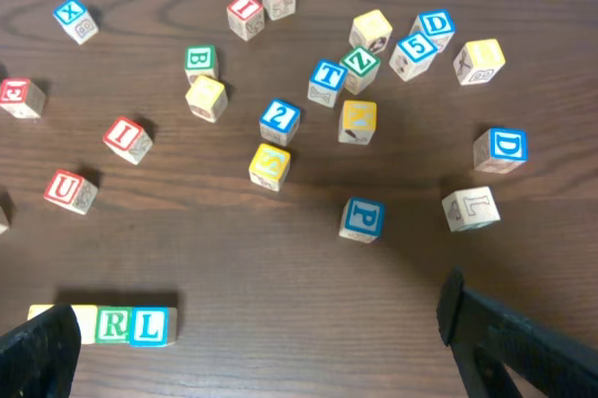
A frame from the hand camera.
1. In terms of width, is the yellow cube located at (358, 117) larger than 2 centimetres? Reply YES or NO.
YES
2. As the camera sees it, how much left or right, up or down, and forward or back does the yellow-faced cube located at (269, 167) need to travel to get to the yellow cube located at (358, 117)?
8.3 centimetres right; 4.7 centimetres up; 0.9 centimetres forward
